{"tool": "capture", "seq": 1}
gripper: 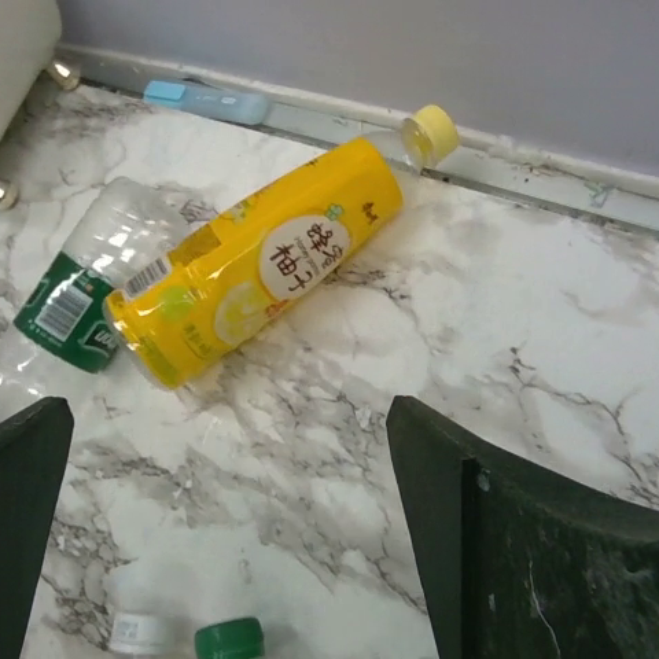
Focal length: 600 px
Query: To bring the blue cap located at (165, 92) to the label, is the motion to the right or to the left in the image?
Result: left
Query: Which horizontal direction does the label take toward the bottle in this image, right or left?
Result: right
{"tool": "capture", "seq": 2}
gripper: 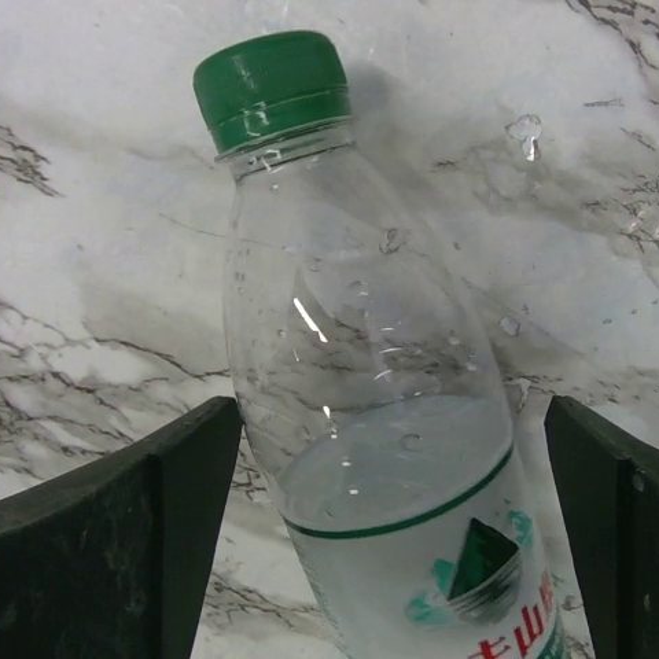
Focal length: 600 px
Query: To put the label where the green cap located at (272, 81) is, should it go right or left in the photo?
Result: left
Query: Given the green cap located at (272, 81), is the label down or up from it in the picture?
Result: down
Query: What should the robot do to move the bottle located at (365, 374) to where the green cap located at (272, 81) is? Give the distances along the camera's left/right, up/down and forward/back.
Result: left by 1.9 cm; up by 6.1 cm; back by 0.9 cm
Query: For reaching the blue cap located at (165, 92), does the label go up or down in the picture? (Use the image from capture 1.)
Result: up
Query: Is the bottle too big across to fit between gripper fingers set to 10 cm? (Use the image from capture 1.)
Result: no
